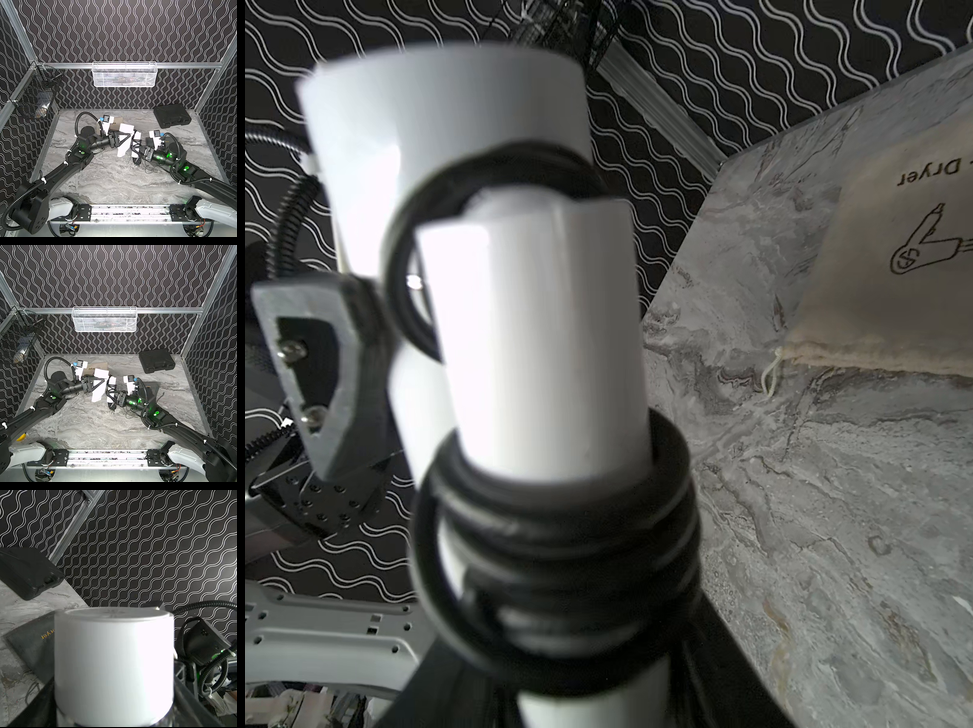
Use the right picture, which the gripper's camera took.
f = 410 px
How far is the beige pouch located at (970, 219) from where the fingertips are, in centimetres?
That's about 40.6 cm.
